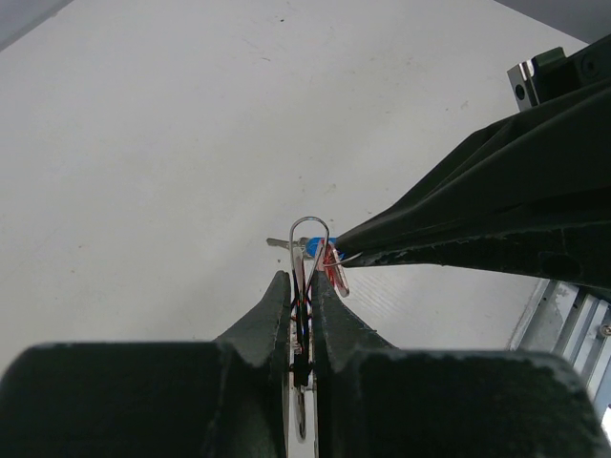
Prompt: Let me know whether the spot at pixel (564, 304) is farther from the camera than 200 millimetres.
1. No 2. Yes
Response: 2

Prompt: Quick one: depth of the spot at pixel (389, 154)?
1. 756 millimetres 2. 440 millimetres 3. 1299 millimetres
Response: 2

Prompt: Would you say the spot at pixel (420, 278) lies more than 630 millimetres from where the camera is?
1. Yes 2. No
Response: 2

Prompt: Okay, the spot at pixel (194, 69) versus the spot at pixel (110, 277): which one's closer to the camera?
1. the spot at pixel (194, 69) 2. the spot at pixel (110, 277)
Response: 2

